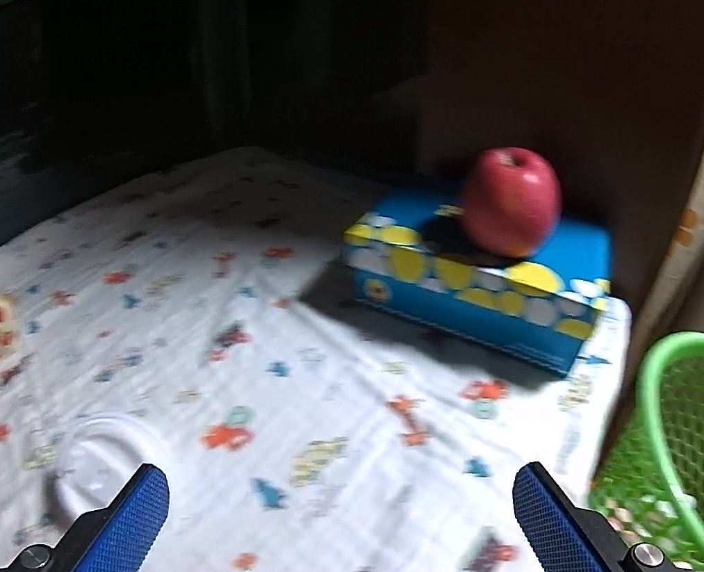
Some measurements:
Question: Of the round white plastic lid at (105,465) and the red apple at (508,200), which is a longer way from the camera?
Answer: The red apple, I'd say.

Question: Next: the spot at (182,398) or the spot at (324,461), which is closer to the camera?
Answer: The nearer one is the spot at (324,461).

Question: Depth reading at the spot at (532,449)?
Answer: About 11.2 inches from the camera.

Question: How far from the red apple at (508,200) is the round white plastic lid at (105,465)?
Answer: 13.2 inches

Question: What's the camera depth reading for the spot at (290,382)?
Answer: It's about 13.7 inches away.

